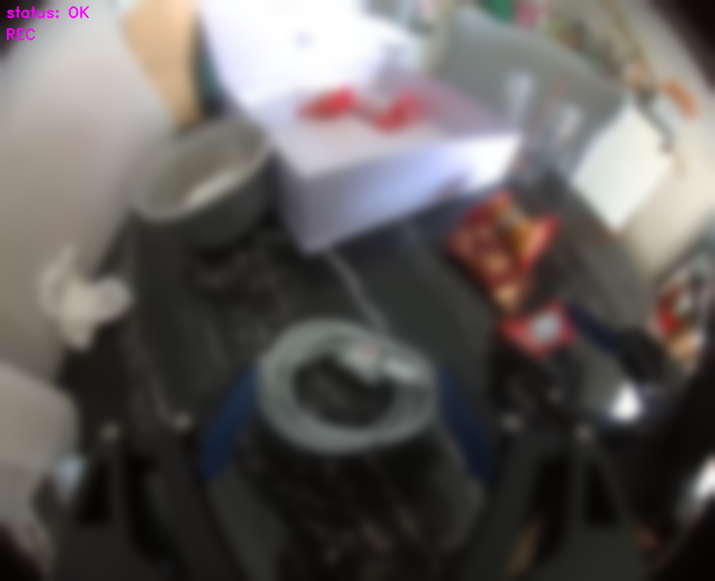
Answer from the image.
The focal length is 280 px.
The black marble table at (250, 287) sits 0.159 m from the camera.
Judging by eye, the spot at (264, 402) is 0.101 m from the camera.
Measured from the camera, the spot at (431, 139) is 0.263 m away.
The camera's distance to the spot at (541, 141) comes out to 0.194 m.
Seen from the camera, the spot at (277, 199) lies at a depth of 0.179 m.
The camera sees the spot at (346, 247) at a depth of 0.180 m.
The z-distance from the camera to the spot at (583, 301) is 0.181 m.
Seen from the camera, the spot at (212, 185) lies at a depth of 0.190 m.
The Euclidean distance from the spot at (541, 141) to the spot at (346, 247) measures 0.219 m.
